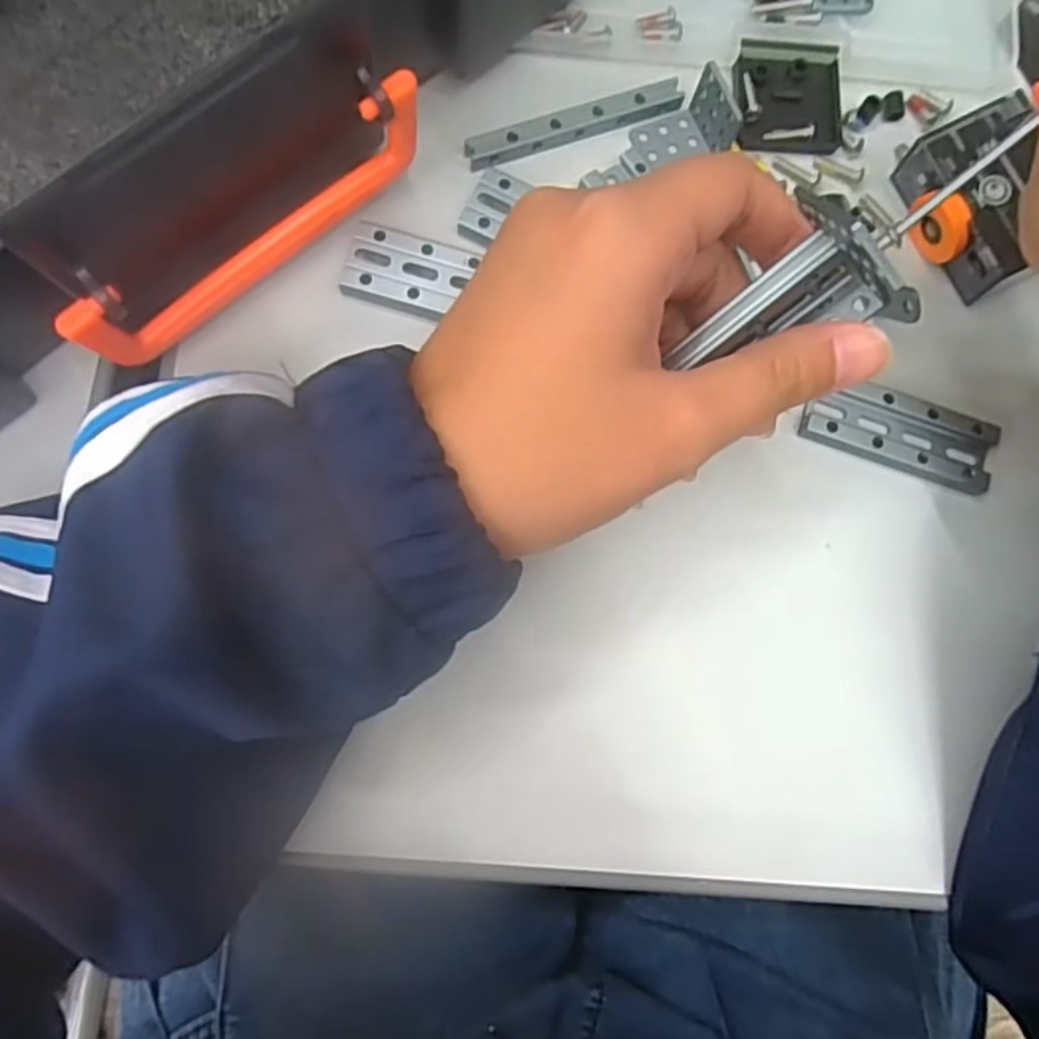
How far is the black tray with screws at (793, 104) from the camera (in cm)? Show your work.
Opposite edges: (786, 42), (786, 153)
Physical size ≈ 4.0 cm
Apparent size = 153 - 42 = 111 px
Focal length ≈ 780 px
Distance from the camera = focal length * physical size / apparent size = 780 * 4.0 / 111 = 28.1 cm
